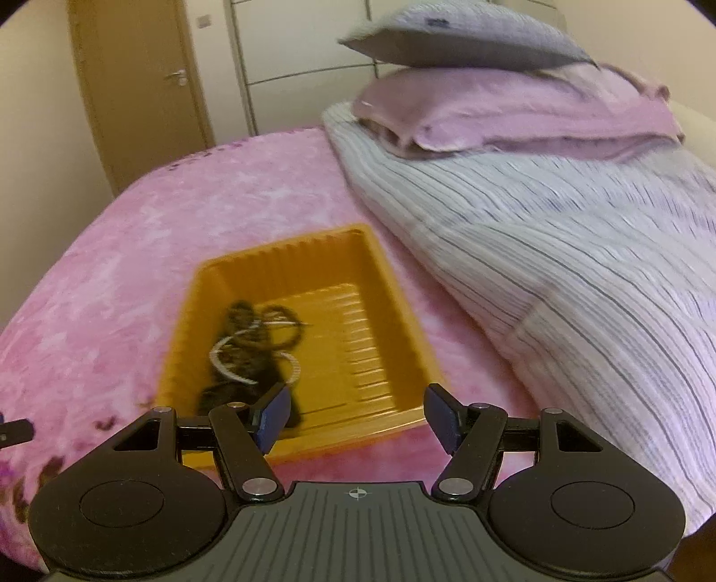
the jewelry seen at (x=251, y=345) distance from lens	0.31m.
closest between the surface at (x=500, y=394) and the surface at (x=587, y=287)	The surface at (x=587, y=287).
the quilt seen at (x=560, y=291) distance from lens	0.19m.
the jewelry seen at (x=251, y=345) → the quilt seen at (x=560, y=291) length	0.27m.
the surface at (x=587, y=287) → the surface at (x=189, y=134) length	2.45m.
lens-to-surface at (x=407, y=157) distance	0.48m.
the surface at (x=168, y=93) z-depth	1.65m.
